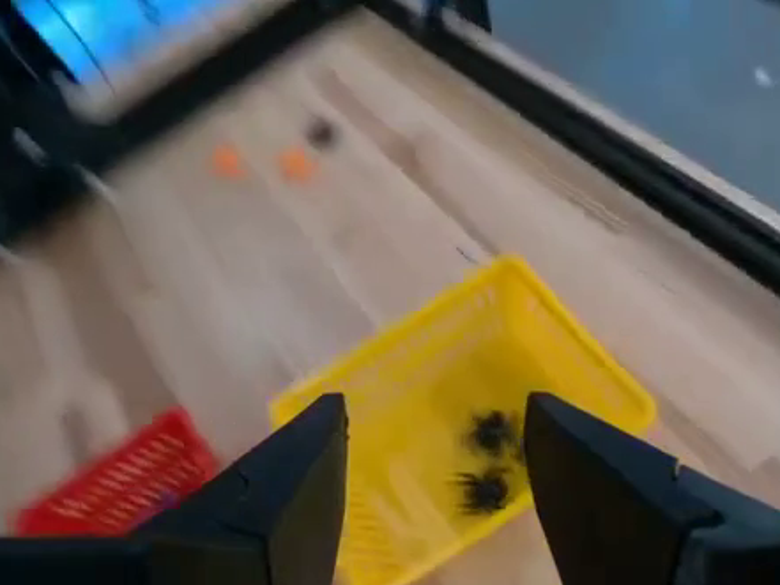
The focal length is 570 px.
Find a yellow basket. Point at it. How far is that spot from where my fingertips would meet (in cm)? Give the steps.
Where the fingertips would meet: pixel (445, 415), depth ≈ 10.9 cm
Yellow basket: pixel (430, 425), depth ≈ 32.3 cm
Ahead = object depth − fingertip depth = 32.3 − 10.9 = 21.4 cm
Right of the fingertips ≈ 1.3 cm
Down from the fingertips ≈ 4.2 cm
Distance = √(ahead² + right² + down²) = √(21.4² + 1.3² + 4.2²) = 21.8 cm
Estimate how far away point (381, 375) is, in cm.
31.5
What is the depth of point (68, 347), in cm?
44.6
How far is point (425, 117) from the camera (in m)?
0.463
